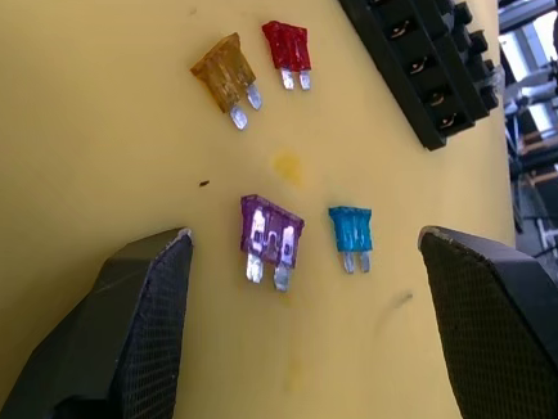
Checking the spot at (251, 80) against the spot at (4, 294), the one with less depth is the spot at (4, 294).
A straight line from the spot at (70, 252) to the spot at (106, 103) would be 30 mm long.
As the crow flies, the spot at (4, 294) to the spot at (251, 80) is 79 mm.
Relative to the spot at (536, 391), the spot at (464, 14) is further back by 145 mm.
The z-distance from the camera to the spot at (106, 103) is 94 mm.
